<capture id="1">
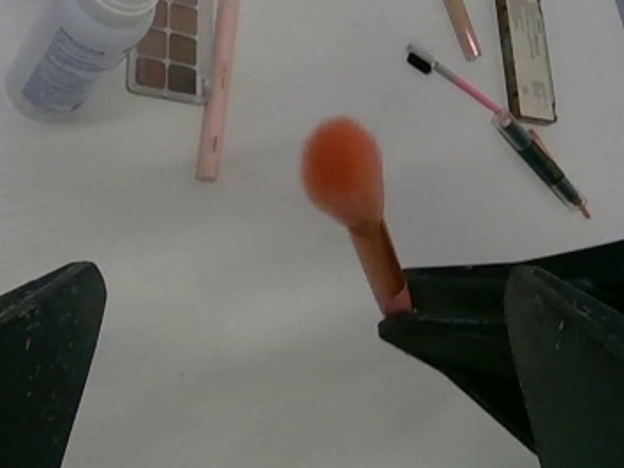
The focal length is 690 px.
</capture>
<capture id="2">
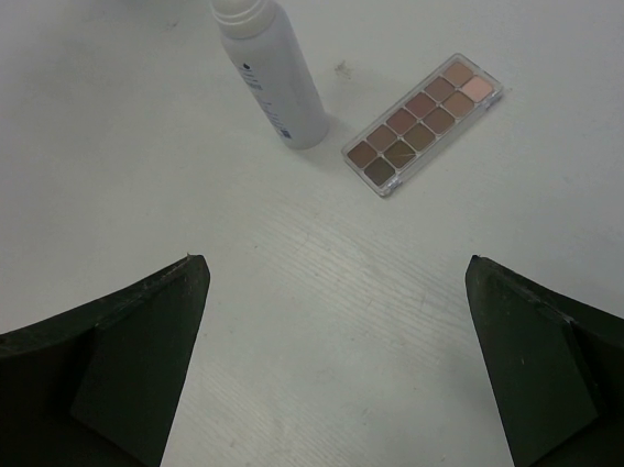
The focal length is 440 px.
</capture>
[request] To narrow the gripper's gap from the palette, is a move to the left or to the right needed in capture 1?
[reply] left
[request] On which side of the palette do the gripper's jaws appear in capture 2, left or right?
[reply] left
